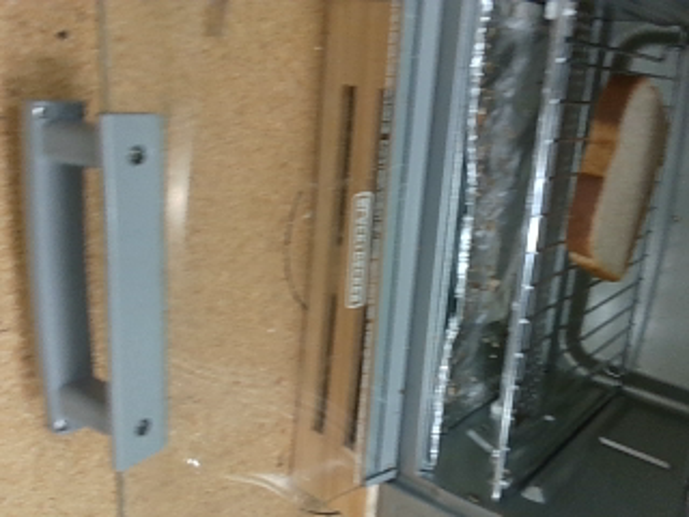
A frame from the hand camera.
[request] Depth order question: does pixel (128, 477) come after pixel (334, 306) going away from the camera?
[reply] Nope
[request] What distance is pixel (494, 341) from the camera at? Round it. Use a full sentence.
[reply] Pixel (494, 341) has a depth from the camera of 47 cm.
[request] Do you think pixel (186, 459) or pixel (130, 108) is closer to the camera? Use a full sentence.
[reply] Between pixel (186, 459) and pixel (130, 108), the one that comes first in depth is pixel (130, 108).
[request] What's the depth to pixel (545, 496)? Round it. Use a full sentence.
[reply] Pixel (545, 496) lies at roughly 38 cm from the camera.
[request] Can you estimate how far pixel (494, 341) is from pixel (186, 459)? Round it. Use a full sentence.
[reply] Going straight from pixel (186, 459) to pixel (494, 341) covers 23 cm.
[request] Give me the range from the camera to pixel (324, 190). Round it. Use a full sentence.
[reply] The depth of pixel (324, 190) is 38 cm.
